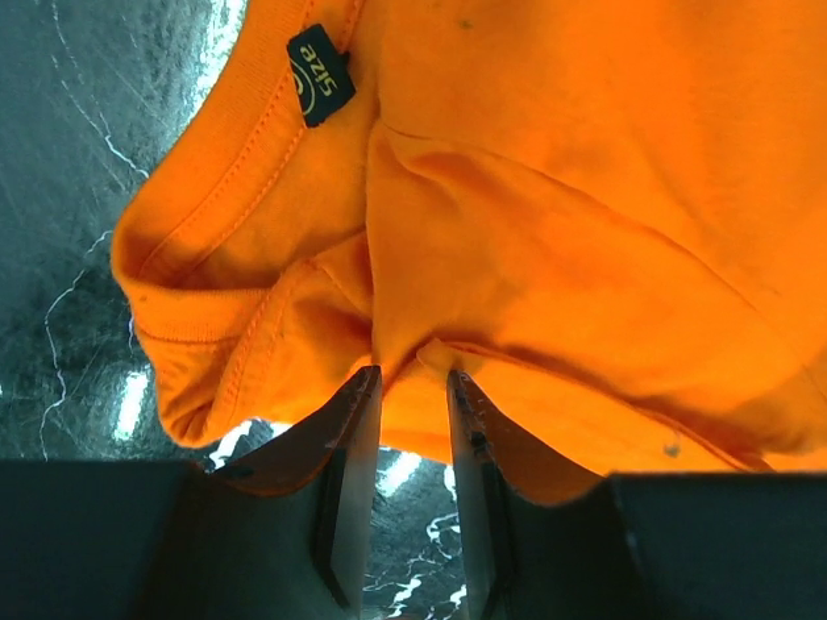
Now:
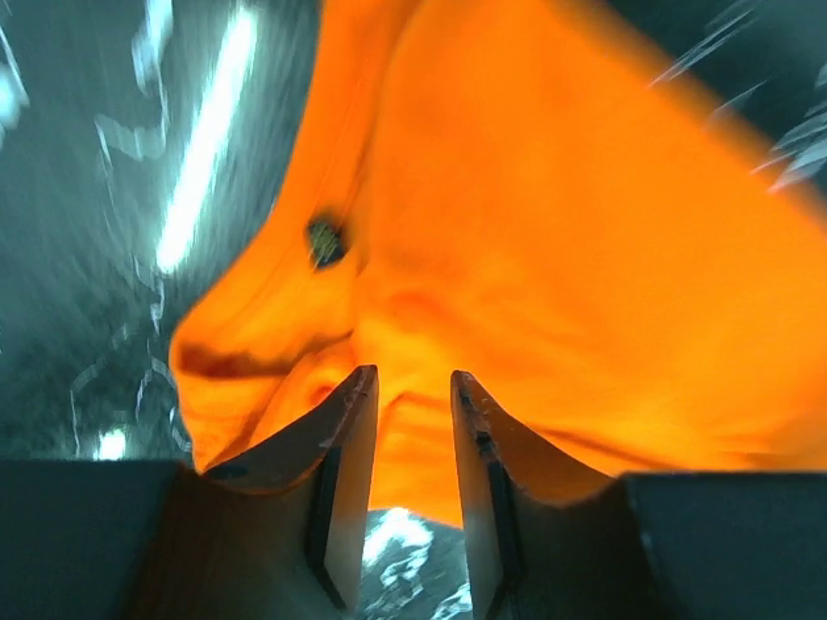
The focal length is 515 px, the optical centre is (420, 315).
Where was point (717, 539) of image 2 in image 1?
on the gripper
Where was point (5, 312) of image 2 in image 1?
out of view
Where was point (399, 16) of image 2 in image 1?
out of view
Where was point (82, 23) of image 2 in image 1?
out of view
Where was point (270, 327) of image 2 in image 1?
[251, 212]
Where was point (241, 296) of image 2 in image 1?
[206, 166]
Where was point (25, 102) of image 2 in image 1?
out of view
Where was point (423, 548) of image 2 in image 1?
hidden
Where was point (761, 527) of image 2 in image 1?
on the gripper
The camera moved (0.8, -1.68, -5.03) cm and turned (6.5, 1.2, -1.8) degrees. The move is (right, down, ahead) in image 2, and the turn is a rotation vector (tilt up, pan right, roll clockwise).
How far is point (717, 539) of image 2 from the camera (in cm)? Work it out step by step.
In image 1: it moves with the camera, so can't triangulate
Estimated depth ≈ 3.1 cm
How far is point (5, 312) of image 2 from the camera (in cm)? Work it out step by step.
In image 1: out of view, so can't triangulate
Estimated depth ≈ 17.5 cm
